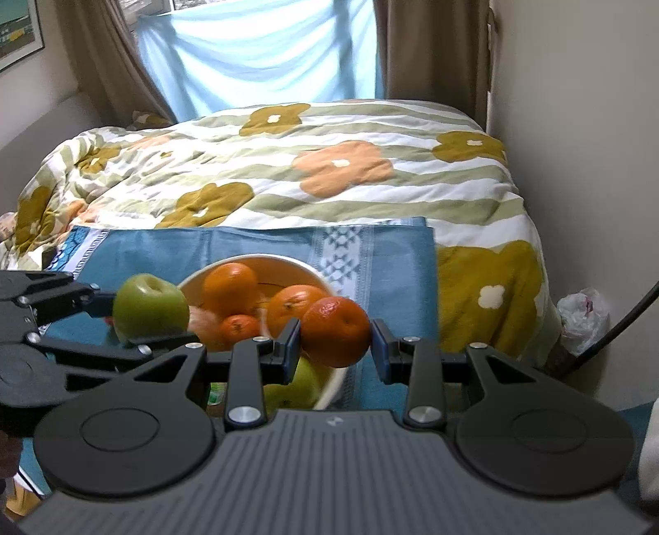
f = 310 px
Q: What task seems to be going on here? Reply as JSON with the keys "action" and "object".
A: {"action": "picking up or placing with a gripper", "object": "orange fruit"}
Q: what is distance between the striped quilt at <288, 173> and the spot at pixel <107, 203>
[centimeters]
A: 73.3 centimeters
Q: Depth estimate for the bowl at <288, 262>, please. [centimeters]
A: 30.9 centimeters
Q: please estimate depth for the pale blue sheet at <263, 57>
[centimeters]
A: 130.2 centimeters
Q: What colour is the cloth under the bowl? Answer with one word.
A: Blue
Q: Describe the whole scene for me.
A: A black gripper holds an orange fruit in front of a pale bowl of mixed fruit, which sits on a blue patterned cloth. Behind it is a bed with a striped, flowered cover, and a light blue sheet hangs over the window between brown curtains. A white plastic bag is near the wall on the right.
